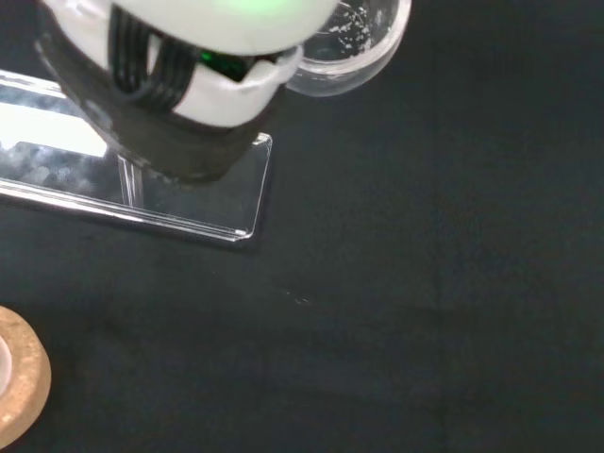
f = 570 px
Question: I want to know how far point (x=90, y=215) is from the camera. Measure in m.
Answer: 0.409

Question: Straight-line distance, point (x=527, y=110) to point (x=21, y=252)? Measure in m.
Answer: 0.442

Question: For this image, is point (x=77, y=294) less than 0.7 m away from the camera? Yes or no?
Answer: yes

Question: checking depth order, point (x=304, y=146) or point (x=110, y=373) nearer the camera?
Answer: point (x=110, y=373)

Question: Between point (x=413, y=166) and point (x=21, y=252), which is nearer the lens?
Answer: point (x=21, y=252)

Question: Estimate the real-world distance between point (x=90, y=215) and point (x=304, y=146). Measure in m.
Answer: 0.174

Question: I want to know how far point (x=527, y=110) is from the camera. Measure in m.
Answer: 0.541

